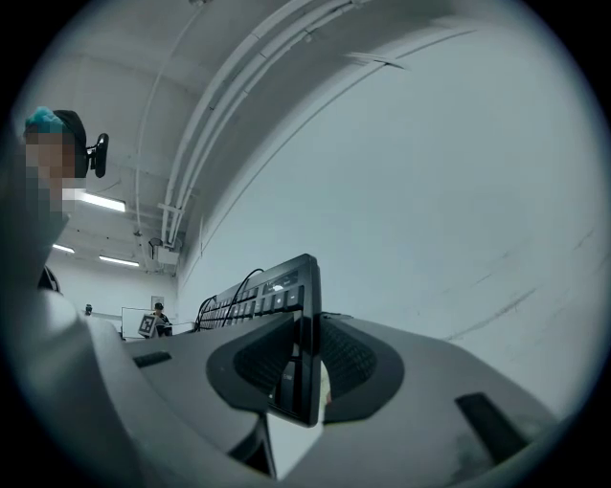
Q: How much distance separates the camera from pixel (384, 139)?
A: 0.415 metres
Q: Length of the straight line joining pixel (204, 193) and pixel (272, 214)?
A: 2.181 metres
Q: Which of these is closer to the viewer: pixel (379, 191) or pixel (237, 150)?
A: pixel (379, 191)
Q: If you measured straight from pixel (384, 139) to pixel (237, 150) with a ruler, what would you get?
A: 1.732 metres
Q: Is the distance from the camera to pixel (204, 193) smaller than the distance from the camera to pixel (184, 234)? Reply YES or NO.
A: YES
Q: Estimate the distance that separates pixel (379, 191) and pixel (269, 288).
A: 0.435 metres
